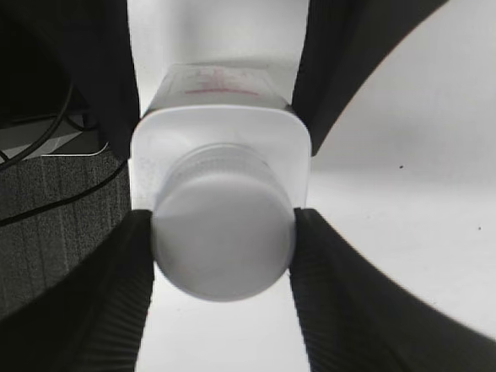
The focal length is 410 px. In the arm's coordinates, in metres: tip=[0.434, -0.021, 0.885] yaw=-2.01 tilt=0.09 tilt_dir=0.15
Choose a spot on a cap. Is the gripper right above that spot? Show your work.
Cap: pixel (223, 242)
Going straight down, the gripper lands at: (224, 241)
Error right in the image: about 0.001 m
Error up in the image: about 0.005 m
Image right, in the arm's axes = (cos(yaw), sin(yaw)) = (cos(-2.01), sin(-2.01)) = (-0.425, -0.905)
Image up, in the arm's axes = (-sin(yaw), cos(yaw)) = (0.905, -0.425)
Move = error right * image right + error up * image up = 0.001 * (-0.425, -0.905) + 0.005 * (0.905, -0.425) = (0.004, -0.003) m
New position = tip + move = (0.434, -0.021) + (0.004, -0.003) = (0.438, -0.024) m
Distance to move = sqrt(0.004^2 + (-0.003)^2) = 0.005 m
Lined up (within 0.02 m)? 0.005 < 0.02, so yes
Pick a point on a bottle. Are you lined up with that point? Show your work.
Bottle: pixel (222, 127)
Going straight down, the gripper lands at: (224, 241)
Error right in the image: about -0.001 m
Error up in the image: about 0.030 m
Image right, in the arm's axes = (cos(yaw), sin(yaw)) = (cos(-2.01), sin(-2.01)) = (-0.425, -0.905)
Image up, in the arm's axes = (-sin(yaw), cos(yaw)) = (0.905, -0.425)
Move = error right * image right + error up * image up = -0.001 * (-0.425, -0.905) + 0.030 * (0.905, -0.425) = (0.028, -0.012) m
New position = tip + move = (0.434, -0.021) + (0.028, -0.012) = (0.462, -0.033) m
Distance to move = sqrt(0.028^2 + (-0.012)^2) = 0.030 m
Lined up (within 0.02 m)? 0.030 >= 0.02, so no
